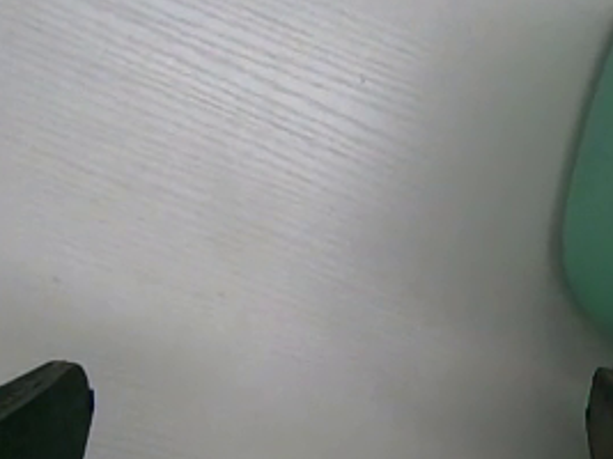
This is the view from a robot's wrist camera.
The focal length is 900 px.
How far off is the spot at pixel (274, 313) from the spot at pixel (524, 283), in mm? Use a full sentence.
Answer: Taking depth into account, the spot at pixel (524, 283) and the spot at pixel (274, 313) are 117 mm apart.
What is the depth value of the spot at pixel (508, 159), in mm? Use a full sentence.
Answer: The photo places the spot at pixel (508, 159) at a depth of 405 mm.
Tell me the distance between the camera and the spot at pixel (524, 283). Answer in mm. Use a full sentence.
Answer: The distance between the lens and the spot at pixel (524, 283) is 403 mm.
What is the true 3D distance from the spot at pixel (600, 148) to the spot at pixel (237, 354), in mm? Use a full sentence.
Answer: The direct distance between the spot at pixel (600, 148) and the spot at pixel (237, 354) works out to 178 mm.
